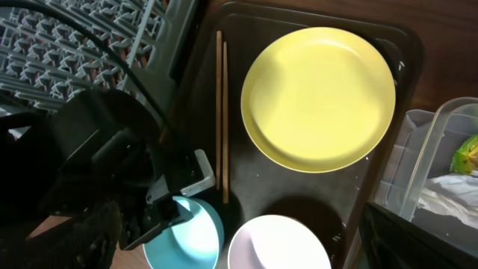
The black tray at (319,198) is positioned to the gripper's right.
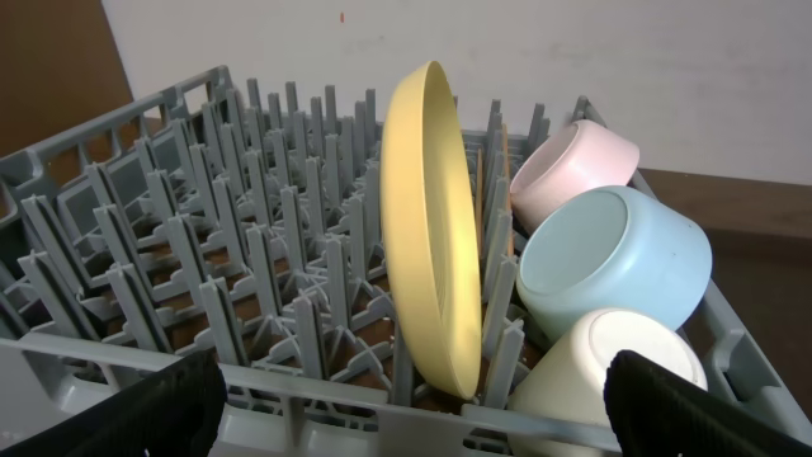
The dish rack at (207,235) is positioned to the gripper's left.
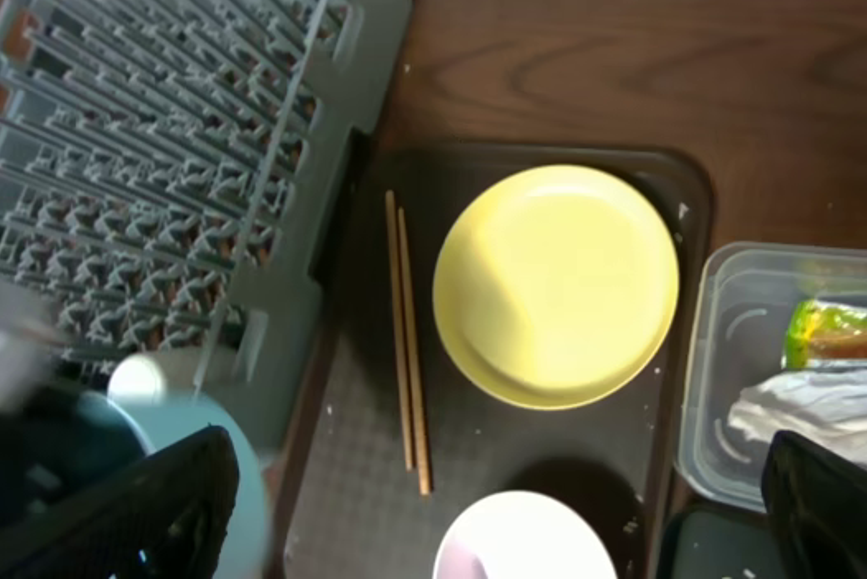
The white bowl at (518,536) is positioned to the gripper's right.
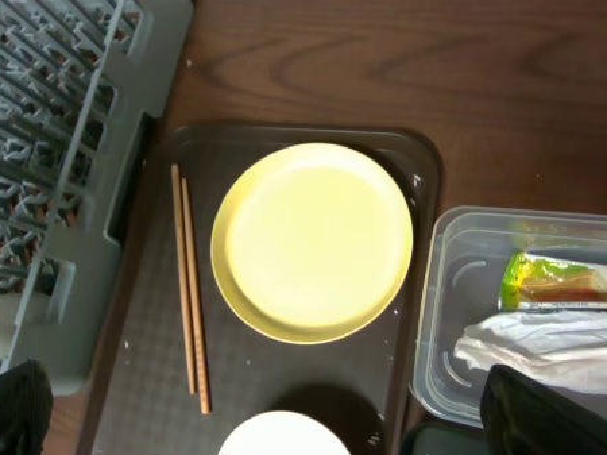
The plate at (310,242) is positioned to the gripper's right.
